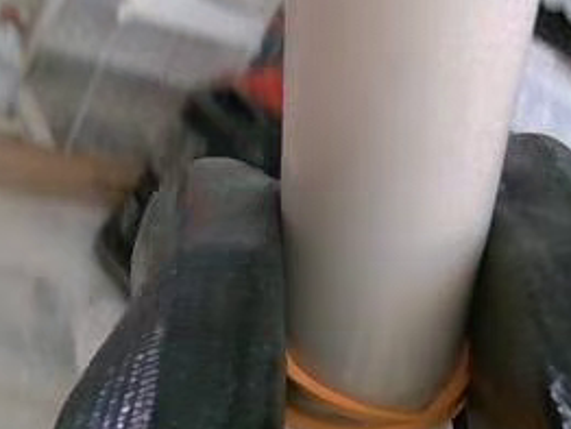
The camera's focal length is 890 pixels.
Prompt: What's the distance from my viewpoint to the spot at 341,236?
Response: 0.082 m

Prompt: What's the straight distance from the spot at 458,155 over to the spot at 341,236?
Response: 0.013 m

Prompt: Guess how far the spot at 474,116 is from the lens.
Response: 0.075 m

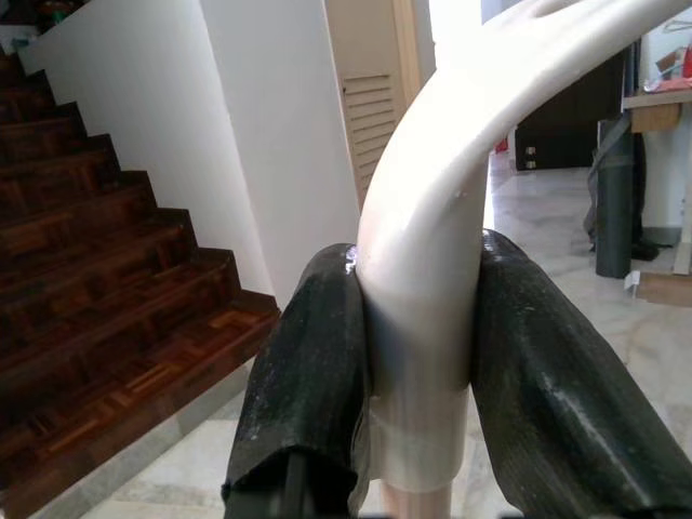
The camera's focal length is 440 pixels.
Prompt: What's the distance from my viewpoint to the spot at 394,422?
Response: 0.087 m

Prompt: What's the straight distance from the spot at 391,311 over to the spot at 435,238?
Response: 0.015 m

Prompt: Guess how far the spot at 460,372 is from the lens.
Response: 0.080 m

